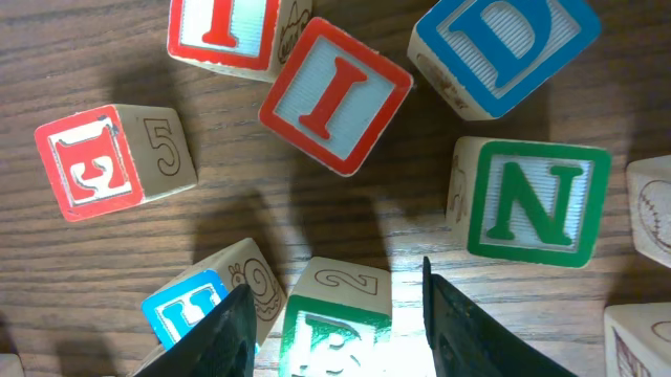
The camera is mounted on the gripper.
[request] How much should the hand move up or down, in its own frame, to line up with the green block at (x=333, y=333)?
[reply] Nudge it 0.6 centimeters down.
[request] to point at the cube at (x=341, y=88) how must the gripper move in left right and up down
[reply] Correction is 0.2 centimeters to the right and 5.8 centimeters up.
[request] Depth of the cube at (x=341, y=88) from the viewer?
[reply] About 8.4 centimeters.
